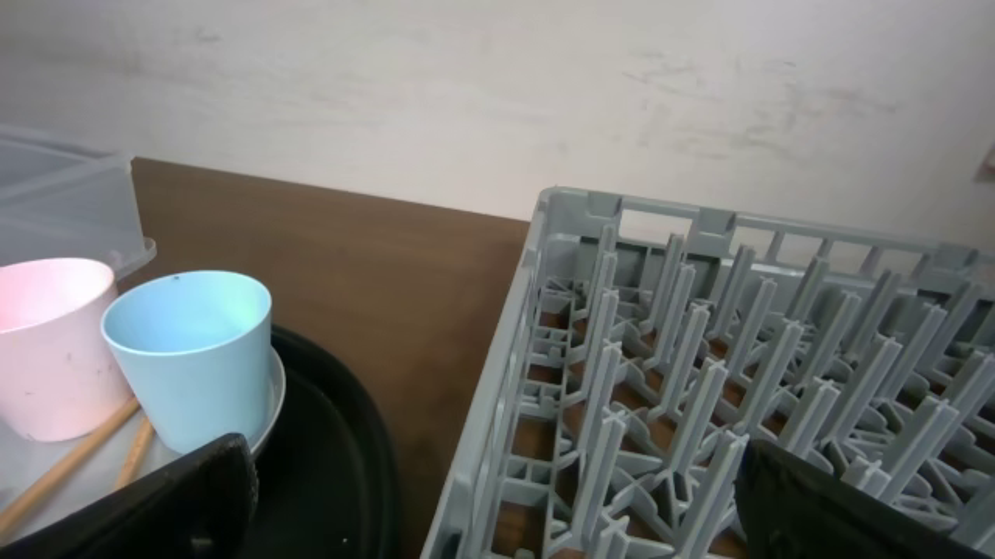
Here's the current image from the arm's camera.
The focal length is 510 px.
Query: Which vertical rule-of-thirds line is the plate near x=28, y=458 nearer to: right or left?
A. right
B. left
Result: B.
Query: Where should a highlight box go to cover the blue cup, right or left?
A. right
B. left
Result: B.
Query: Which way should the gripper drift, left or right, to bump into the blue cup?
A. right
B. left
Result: B.
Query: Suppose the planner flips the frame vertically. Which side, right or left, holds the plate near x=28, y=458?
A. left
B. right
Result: A.
